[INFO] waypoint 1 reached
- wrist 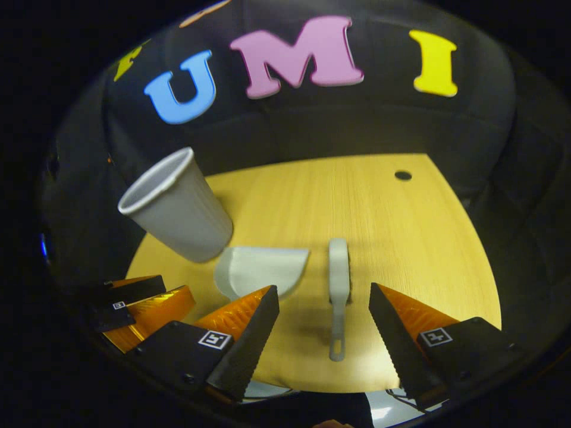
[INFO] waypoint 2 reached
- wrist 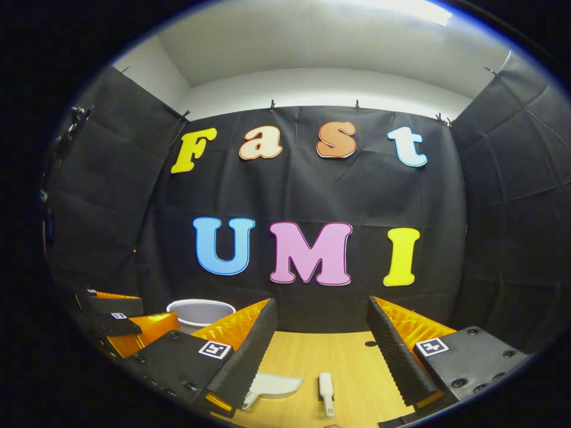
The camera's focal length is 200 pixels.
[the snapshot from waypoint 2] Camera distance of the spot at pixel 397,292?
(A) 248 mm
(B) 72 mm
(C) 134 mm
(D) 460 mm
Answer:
(D)
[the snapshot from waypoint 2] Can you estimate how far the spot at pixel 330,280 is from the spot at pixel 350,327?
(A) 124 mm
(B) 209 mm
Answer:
(B)
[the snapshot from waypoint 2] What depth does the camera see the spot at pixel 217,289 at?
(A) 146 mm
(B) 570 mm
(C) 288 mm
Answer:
(B)
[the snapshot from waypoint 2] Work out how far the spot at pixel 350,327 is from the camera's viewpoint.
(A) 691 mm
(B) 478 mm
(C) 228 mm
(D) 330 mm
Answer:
(B)
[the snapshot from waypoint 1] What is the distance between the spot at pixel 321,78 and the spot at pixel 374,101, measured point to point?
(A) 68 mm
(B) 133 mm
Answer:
(B)
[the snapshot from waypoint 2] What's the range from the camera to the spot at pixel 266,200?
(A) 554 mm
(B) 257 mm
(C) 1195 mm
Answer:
(A)
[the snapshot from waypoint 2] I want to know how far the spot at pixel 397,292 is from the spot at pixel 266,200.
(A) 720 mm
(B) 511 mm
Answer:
(B)
